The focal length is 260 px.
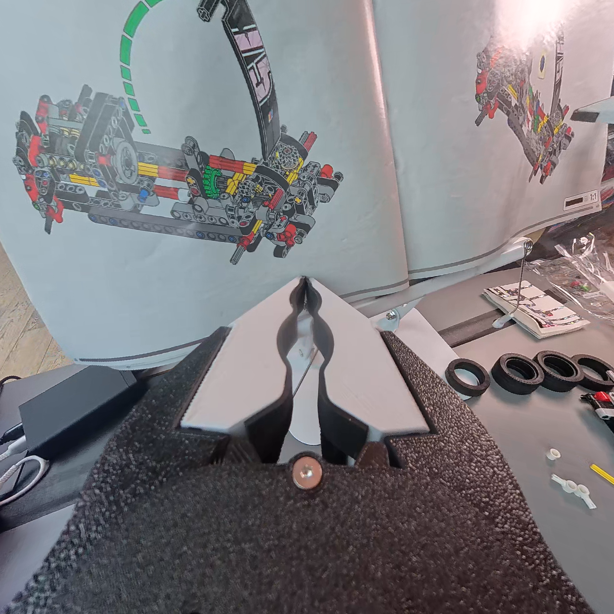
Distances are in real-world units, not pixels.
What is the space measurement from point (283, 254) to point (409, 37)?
5.32 inches

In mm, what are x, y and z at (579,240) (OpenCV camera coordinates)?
(431, -104, 407)

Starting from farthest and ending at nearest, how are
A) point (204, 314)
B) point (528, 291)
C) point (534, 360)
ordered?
1. point (528, 291)
2. point (534, 360)
3. point (204, 314)

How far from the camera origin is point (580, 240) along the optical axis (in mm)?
407

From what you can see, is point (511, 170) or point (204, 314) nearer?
point (204, 314)

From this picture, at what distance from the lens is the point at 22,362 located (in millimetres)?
1217

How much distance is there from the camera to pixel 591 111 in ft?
0.576

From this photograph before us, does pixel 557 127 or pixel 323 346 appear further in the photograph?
pixel 557 127

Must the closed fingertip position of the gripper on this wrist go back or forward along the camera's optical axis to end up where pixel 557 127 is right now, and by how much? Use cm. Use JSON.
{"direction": "forward", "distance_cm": 5.0}

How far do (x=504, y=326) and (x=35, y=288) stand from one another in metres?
0.481

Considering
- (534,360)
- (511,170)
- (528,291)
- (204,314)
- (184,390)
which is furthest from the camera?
(528,291)

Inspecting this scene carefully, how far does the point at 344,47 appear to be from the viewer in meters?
0.123

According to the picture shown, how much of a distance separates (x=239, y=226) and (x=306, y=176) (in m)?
0.043

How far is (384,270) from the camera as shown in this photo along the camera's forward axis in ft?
0.525

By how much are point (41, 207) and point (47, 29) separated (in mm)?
67

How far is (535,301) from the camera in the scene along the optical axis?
15.17 inches

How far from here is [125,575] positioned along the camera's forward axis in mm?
39

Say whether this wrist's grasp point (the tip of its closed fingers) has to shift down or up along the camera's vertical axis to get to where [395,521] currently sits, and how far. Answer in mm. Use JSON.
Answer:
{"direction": "down", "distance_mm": 52}

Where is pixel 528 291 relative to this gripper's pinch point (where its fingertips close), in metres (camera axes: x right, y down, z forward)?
(0.347, -0.010, 0.250)

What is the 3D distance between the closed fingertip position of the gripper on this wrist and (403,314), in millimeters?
240

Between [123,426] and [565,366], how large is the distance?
1.370ft

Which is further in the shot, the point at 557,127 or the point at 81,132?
the point at 557,127

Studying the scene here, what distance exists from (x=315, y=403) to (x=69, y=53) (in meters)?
0.299

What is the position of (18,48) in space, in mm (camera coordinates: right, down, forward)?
(-111, -100, 99)

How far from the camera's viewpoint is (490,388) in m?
0.296

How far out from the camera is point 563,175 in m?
0.217

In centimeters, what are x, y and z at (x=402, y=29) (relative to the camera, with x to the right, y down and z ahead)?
(5.1, -14.8, 13.7)
